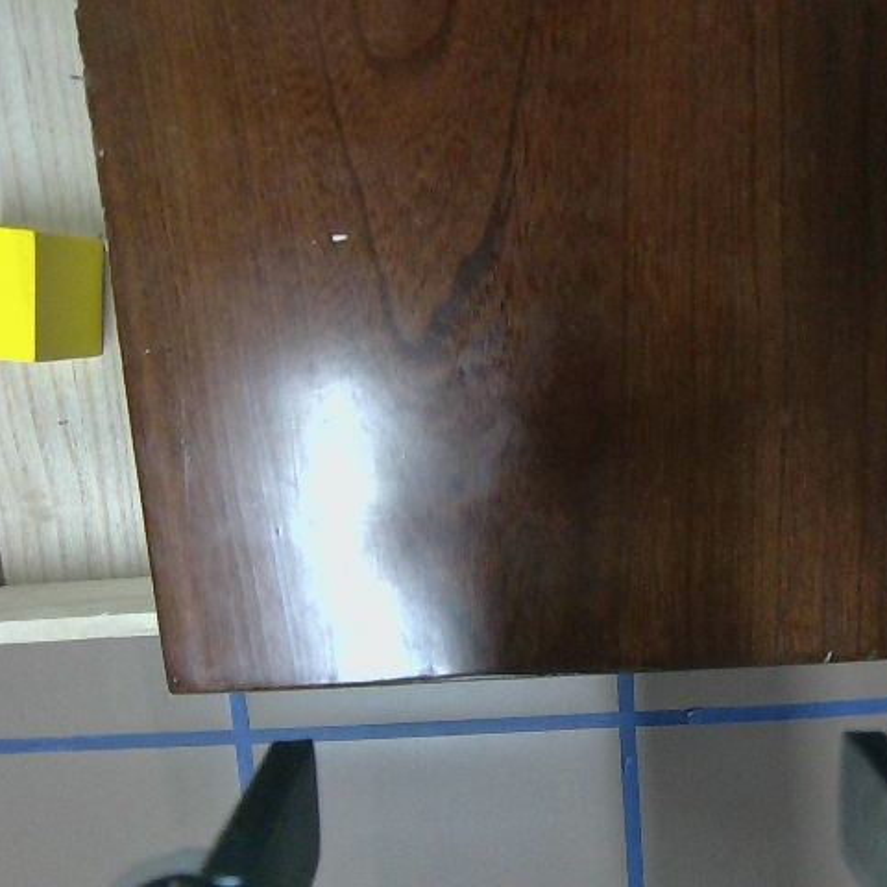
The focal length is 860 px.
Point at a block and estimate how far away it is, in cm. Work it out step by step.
Pixel: (6, 294)
Edge pixels: (6, 359), (9, 227)
Size in pixels = sqrt((9 - 6)**2 + (359 - 227)**2) = 132 px
Actual size ~ 5.0 cm
Depth = focal length * actual size / size in pixels = 860 * 5.0 / 132 = 32.6 cm
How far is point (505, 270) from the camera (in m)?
0.281
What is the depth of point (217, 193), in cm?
28.0
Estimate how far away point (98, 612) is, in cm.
34.9
